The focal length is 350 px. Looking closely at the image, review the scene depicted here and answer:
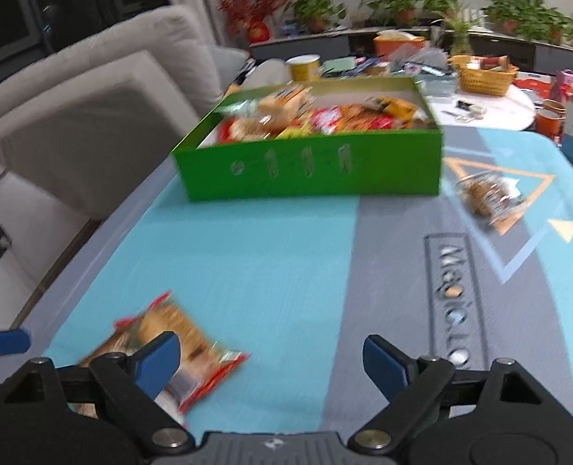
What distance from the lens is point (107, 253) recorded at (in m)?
0.346

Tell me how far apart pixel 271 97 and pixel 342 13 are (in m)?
2.133

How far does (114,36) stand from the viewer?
1.658 feet

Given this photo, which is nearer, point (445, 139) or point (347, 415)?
point (347, 415)

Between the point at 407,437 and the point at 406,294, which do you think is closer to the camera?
the point at 407,437

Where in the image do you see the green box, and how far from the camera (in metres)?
[314, 170], 0.330 metres

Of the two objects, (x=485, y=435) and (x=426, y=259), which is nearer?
(x=485, y=435)

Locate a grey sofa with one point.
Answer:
(96, 100)

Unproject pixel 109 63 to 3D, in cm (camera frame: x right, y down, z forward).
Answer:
(-29.5, -29.4, 48.3)

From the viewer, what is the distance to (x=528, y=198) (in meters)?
0.289

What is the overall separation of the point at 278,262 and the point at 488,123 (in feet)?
2.108

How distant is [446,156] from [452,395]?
0.354m

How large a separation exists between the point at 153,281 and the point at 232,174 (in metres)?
0.136

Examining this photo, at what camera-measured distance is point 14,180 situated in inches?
36.68

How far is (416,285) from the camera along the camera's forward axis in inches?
9.42

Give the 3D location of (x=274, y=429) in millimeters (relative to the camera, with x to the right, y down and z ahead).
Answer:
(-6, 112, 174)

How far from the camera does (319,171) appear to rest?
0.329 metres

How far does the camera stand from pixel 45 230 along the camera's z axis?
1.084 metres

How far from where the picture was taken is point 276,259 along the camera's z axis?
11.40 inches
